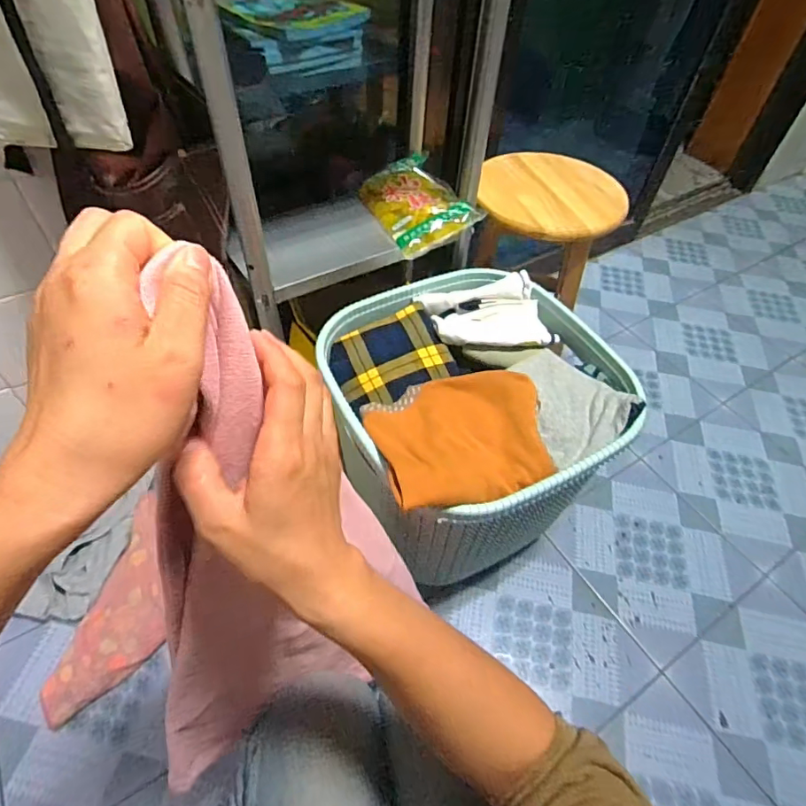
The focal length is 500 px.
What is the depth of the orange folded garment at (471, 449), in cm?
63.7
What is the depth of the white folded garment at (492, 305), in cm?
80.5
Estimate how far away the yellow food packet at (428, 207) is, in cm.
82.9
